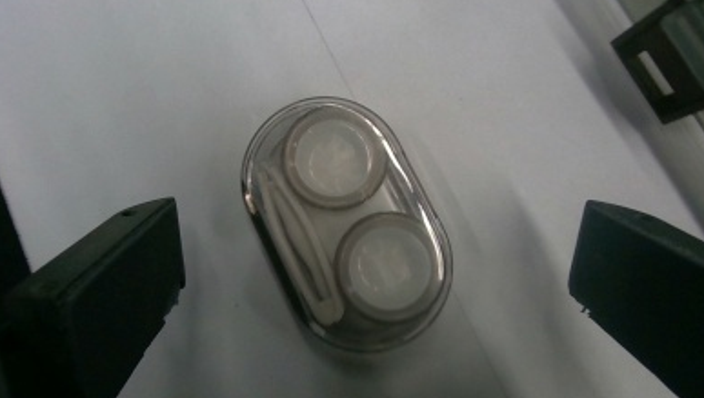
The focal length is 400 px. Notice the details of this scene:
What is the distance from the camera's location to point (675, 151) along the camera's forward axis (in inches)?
4.42

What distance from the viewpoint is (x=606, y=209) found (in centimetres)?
8.1

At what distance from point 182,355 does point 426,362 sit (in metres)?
0.07

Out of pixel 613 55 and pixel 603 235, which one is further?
pixel 613 55

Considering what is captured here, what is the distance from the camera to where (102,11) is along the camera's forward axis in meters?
0.12

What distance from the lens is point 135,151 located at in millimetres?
117

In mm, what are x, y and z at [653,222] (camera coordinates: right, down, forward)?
(57, 4, 76)

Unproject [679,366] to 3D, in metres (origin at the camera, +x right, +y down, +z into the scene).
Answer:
(0.055, 0.028, 0.069)

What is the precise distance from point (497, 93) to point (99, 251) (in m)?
0.11

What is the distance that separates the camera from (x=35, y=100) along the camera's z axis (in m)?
0.12

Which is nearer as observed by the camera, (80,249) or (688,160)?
(80,249)

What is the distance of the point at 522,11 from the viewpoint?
4.62 inches

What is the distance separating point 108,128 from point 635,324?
0.14 meters

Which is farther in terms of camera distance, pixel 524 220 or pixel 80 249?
pixel 524 220

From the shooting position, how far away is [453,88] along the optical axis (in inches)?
4.56

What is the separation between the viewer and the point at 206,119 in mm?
117
